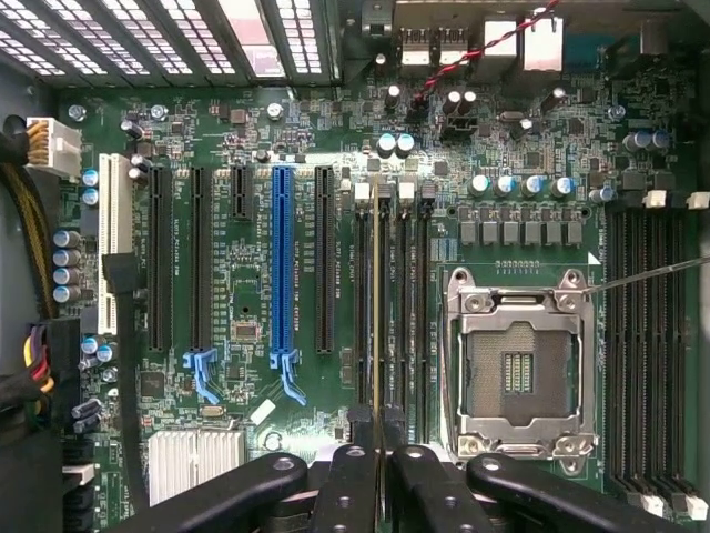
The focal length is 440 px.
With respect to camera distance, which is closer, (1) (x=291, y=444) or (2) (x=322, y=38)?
(2) (x=322, y=38)

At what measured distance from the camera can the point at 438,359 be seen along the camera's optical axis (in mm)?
216

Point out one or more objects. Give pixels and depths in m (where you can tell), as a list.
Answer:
- empty processor socket [519,373]: 0.214 m
- ram [377,310]

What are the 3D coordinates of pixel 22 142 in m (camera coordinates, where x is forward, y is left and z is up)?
(0.177, 0.135, 0.053)

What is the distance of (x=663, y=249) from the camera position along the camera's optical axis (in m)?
0.21

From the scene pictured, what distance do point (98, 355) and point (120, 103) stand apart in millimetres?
126

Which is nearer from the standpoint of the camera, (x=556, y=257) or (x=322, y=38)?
(x=322, y=38)

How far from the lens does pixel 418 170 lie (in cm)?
21.8

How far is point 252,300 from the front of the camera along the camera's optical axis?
0.22 meters

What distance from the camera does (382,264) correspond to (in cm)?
21.5

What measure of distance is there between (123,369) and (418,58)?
203 millimetres

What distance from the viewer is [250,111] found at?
0.718ft

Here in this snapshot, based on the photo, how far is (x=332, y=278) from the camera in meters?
0.22

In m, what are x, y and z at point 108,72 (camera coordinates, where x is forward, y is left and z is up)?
(0.205, 0.117, 0.095)

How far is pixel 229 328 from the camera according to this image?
0.22 metres

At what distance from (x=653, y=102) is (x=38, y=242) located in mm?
311

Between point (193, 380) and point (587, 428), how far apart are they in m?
0.20
